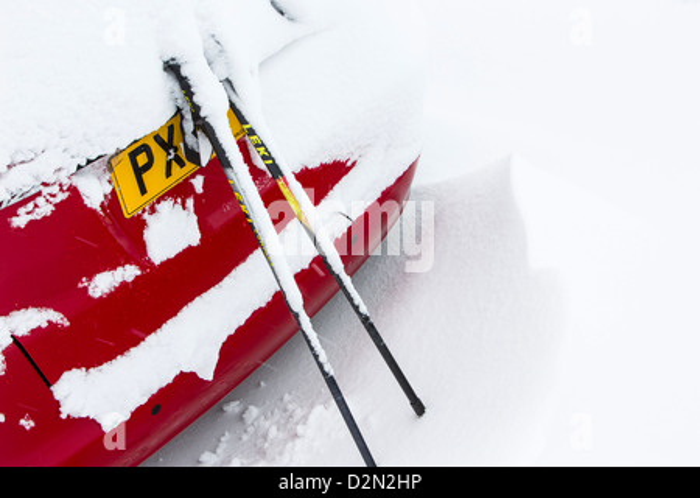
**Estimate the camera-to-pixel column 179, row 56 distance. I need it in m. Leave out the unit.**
1.59

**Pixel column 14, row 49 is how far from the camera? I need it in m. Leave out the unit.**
1.46

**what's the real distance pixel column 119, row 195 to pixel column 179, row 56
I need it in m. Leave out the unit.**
0.27

